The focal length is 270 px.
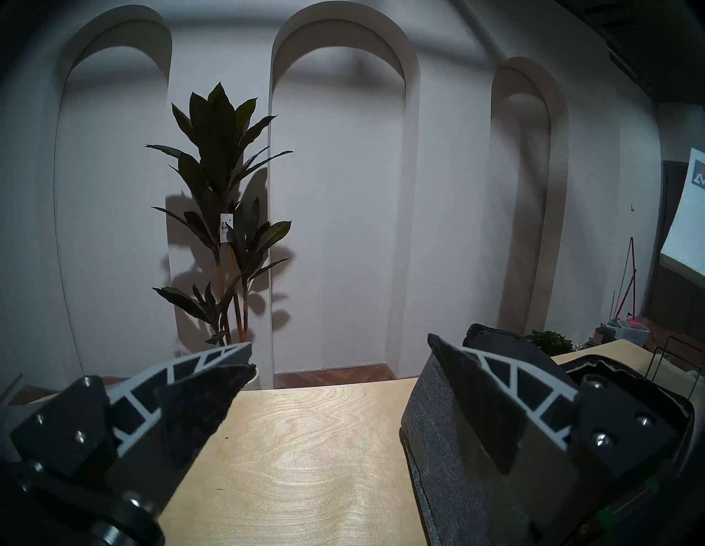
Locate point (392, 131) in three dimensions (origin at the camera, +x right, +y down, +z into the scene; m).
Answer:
(0.271, -0.851, 1.570)

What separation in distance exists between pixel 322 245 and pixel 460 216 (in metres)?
0.857

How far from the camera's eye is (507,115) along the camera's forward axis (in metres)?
1.732

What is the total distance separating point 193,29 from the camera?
3.378ft

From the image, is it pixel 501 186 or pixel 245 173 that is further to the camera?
pixel 501 186

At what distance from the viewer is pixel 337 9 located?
1.230 metres

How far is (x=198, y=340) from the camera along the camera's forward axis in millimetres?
1391

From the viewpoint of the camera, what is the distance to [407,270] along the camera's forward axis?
159.5cm

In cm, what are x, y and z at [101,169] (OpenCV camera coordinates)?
(-134.9, -55.7, 122.2)

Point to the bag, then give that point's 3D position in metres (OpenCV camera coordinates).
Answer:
[443, 438], at (0.104, 0.181, 0.270)

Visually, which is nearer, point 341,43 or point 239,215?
point 239,215

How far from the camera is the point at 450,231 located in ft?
5.210

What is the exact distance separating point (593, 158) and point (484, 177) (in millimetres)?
1208

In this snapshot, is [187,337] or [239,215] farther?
[187,337]

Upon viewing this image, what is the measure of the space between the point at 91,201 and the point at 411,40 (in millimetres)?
1985

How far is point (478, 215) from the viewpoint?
5.296ft

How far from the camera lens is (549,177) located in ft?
6.236

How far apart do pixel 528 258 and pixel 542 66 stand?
4.723 ft
